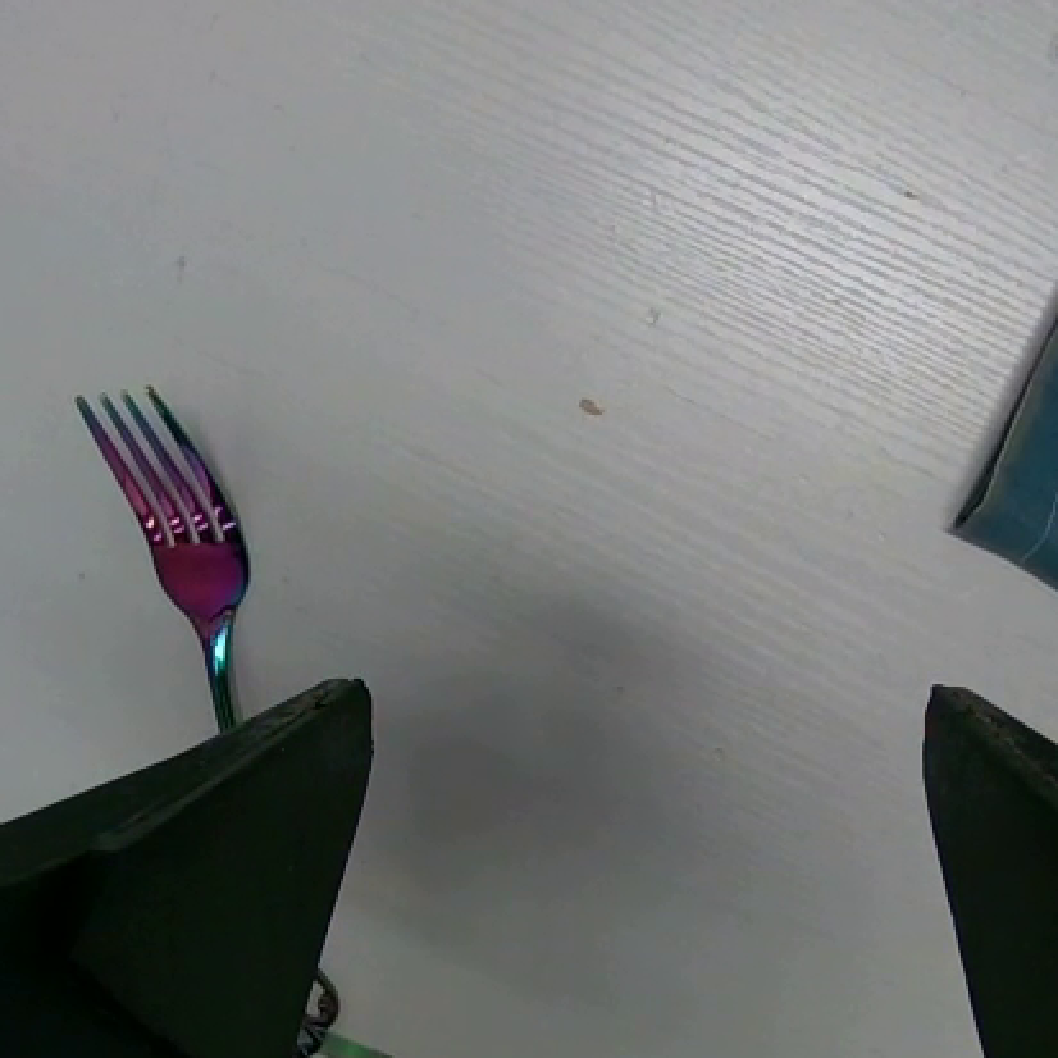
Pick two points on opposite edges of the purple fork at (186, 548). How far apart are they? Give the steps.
Real size ≈ 2.6 cm
Edge pixels: (154, 562), (239, 525)
Size in the image = sqrt((239 - 154)^2 + (562 - 525)^2) = 93 px
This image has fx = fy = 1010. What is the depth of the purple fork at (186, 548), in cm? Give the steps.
Depth = focal length * real size / size in the image = 1010 * 2.6 / 93 = 28.2 cm
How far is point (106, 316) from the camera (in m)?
0.270
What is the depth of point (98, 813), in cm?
9.3
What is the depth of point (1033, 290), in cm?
26.9
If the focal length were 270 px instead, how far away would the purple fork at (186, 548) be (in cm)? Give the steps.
Depth = focal length * real size / size in the image = 270 * 2.6 / 93 = 7.5 cm
